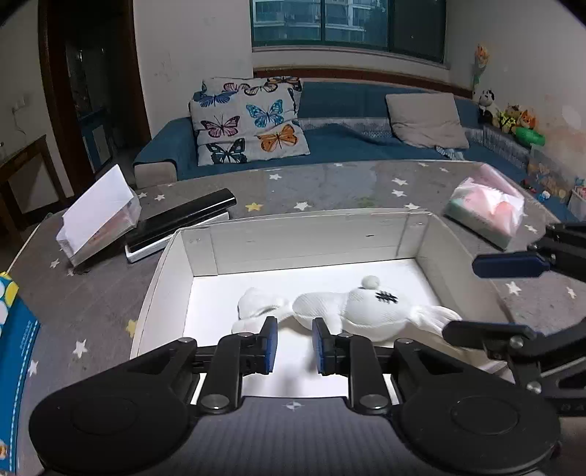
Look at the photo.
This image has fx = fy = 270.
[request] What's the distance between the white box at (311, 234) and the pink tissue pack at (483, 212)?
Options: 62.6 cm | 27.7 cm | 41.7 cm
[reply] 27.7 cm
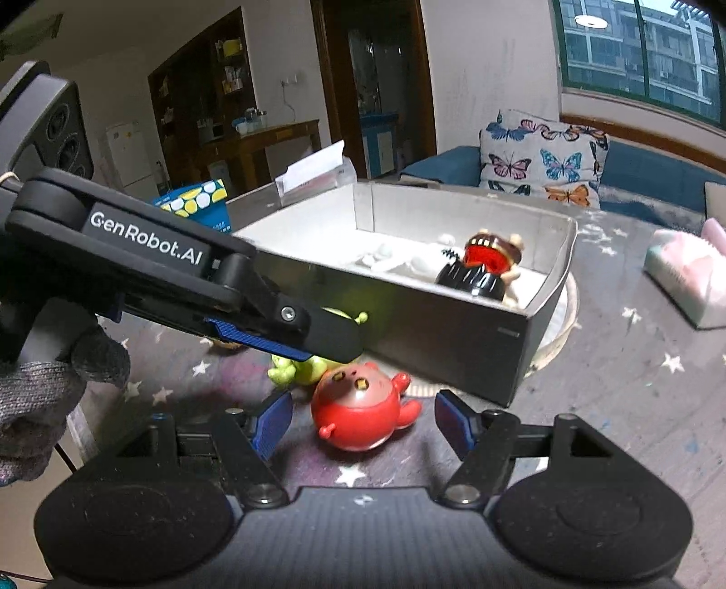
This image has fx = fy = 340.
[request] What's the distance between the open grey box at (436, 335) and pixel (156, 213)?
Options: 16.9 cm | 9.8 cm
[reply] 16.9 cm
